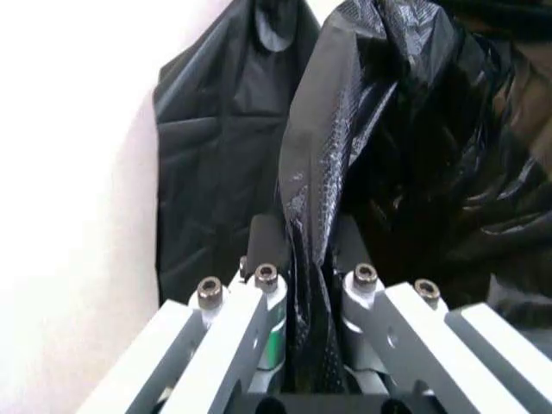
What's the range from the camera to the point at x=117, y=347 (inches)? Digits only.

14.8

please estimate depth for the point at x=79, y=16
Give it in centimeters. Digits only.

26.5

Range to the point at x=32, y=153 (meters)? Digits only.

0.277

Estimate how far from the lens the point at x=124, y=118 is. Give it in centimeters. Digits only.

30.5

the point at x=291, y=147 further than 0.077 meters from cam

Yes.

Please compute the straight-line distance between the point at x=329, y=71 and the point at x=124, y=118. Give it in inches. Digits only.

10.5

